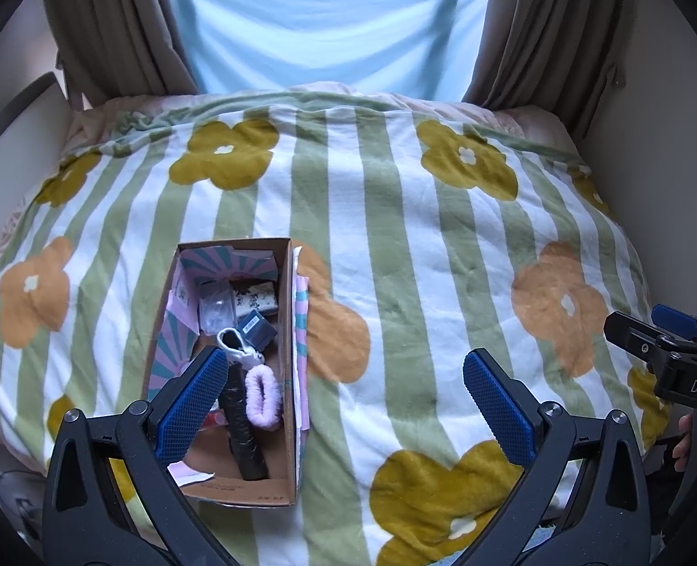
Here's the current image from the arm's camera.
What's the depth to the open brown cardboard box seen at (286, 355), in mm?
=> Depth: 281 mm.
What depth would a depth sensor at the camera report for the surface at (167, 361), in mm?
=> Around 288 mm.
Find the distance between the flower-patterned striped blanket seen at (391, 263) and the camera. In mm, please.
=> Close to 472 mm.
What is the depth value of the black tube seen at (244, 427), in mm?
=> About 283 mm.
